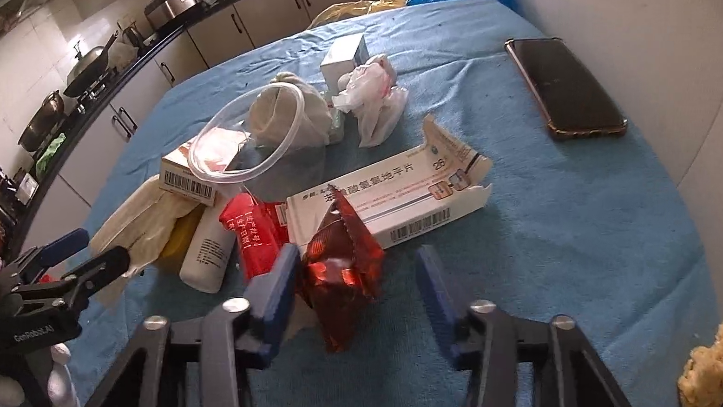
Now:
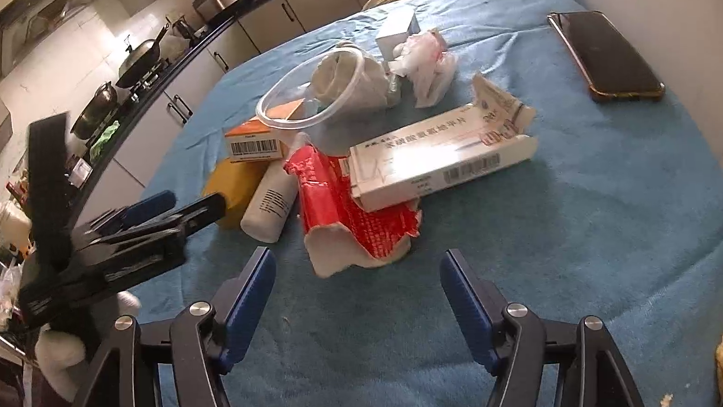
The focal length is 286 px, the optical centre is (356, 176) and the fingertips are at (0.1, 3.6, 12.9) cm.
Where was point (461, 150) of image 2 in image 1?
[409, 206]
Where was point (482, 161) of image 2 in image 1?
[431, 217]
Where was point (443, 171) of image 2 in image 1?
[390, 231]
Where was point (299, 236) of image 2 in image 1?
[239, 287]
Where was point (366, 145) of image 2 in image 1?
[304, 196]
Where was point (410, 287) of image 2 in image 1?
[356, 348]
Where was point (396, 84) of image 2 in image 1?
[339, 119]
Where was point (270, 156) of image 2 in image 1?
[203, 201]
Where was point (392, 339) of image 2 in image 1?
[344, 398]
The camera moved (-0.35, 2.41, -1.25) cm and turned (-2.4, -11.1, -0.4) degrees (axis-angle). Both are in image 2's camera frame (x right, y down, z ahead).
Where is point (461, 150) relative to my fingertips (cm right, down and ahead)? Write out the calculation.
Same point in image 1: (409, 206)
Lens distortion: small
Corrected for the turn = (409, 206) rotated by (2.4, 11.1, 0.4) degrees = (469, 196)
Disparity in y = 196 - 150 = 46 px
Pixels from centre = 196 - 176 = 20 px
Depth = (focal length × move down - pixels from centre × move ahead) / disparity = (286 × 2.41 - 20 × (-1.25)) / 46 = (689.26 - (-25)) / 46 = 714.26 / 46 = 15.5 cm
Right of the camera ≈ 6.0 cm
Down from the camera ≈ -1.5 cm
Offset = (right, down, depth) - fingertips = (6.0, -1.5, 15.5) - (0.1, 3.6, 12.9) = (5.9, -5.1, 2.6) cm
Between the fingers? no
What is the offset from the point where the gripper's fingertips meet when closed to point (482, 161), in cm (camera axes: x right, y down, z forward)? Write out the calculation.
Same point in image 1: (431, 217)
Lens distortion: small
Corrected for the turn = (431, 217) rotated by (2.4, 11.1, 0.4) degrees = (493, 208)
Disparity in y = 208 - 161 = 47 px
Pixels from centre = 208 - 176 = 32 px
Depth = (focal length × move down - pixels from centre × move ahead) / disparity = (286 × 2.41 - 32 × (-1.25)) / 47 = (689.26 - (-40)) / 47 = 729.26 / 47 = 15.5 cm
Right of the camera ≈ 7.3 cm
Down from the camera ≈ -0.9 cm
Offset = (right, down, depth) - fingertips = (7.3, -0.9, 15.5) - (0.1, 3.6, 12.9) = (7.2, -4.5, 2.6) cm
Between the fingers? no
